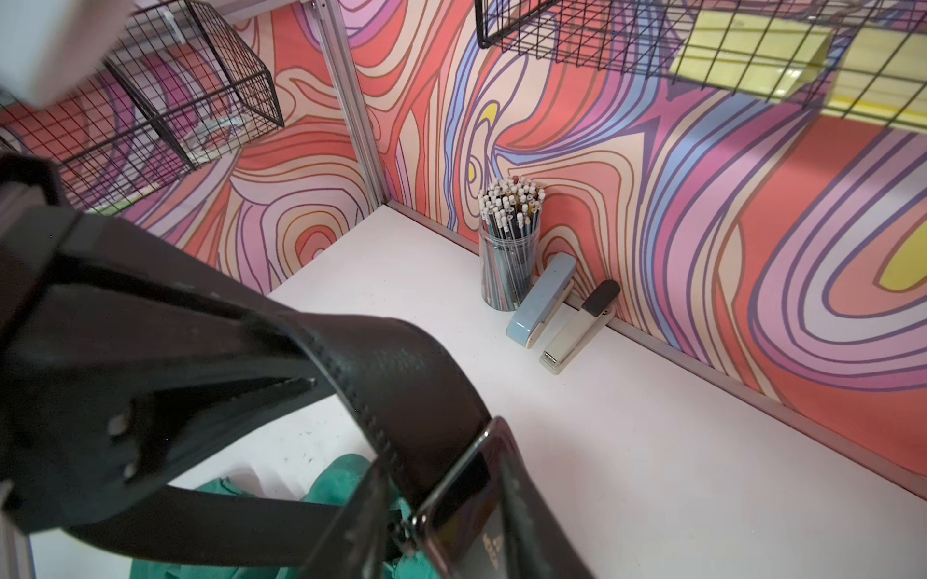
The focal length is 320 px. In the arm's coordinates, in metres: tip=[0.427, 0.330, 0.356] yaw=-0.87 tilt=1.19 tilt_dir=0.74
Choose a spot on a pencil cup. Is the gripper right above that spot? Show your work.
Pencil cup: at (507, 256)
Going straight down, the gripper lands at: (478, 565)
Error right in the image: about 0.059 m
Error up in the image: about 0.312 m
Image right, in the arm's axes = (cos(yaw), sin(yaw)) = (cos(-0.87), sin(-0.87)) = (0.645, -0.764)
Image up, in the arm's axes = (-sin(yaw), cos(yaw)) = (0.764, 0.645)
Move = error right * image right + error up * image up = 0.059 * (0.645, -0.764) + 0.312 * (0.764, 0.645) = (0.276, 0.156) m
Target = tip + move = (0.427, 0.330) + (0.276, 0.156) = (0.703, 0.486) m
Length of the move = sqrt(0.276^2 + 0.156^2) = 0.317 m
Lined up (within 0.02 m)? 0.317 >= 0.02, so no
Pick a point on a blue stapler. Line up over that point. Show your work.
Blue stapler: at (552, 288)
Going straight down, the gripper lands at: (478, 565)
Error right in the image: about 0.128 m
Error up in the image: about 0.303 m
Image right, in the arm's axes = (cos(yaw), sin(yaw)) = (cos(-0.87), sin(-0.87)) = (0.645, -0.764)
Image up, in the arm's axes = (-sin(yaw), cos(yaw)) = (0.764, 0.645)
Move = error right * image right + error up * image up = 0.128 * (0.645, -0.764) + 0.303 * (0.764, 0.645) = (0.314, 0.098) m
Target = tip + move = (0.427, 0.330) + (0.314, 0.098) = (0.741, 0.428) m
Length of the move = sqrt(0.314^2 + 0.098^2) = 0.329 m
Lined up to begin with (within 0.02 m)? 0.329 >= 0.02, so no
